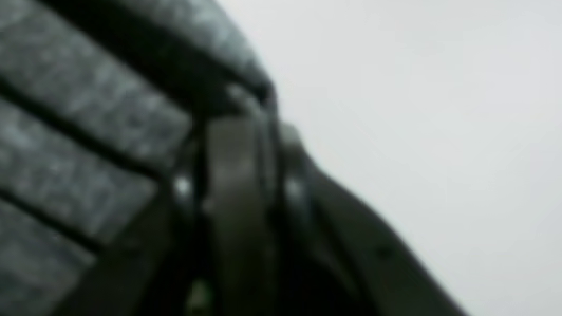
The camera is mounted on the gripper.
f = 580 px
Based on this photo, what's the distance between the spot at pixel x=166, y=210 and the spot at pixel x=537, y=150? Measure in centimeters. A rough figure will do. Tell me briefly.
About 10 centimetres apart.
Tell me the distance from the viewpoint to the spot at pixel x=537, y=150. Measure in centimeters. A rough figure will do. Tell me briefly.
Roughly 15 centimetres.
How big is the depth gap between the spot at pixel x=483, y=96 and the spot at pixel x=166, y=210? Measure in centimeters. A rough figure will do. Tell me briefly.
Looks like 6 centimetres.
